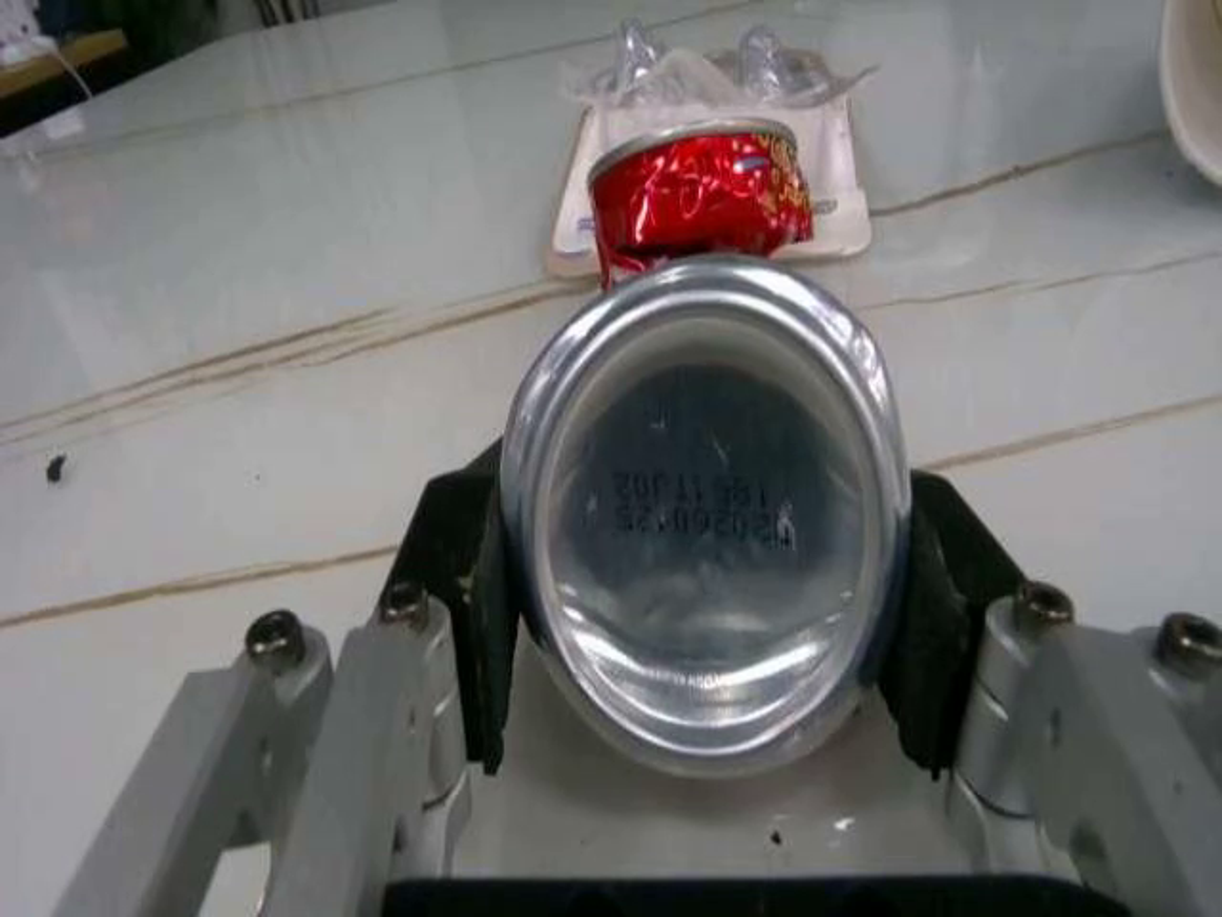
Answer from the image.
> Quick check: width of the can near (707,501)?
Roughly 0.066 metres.
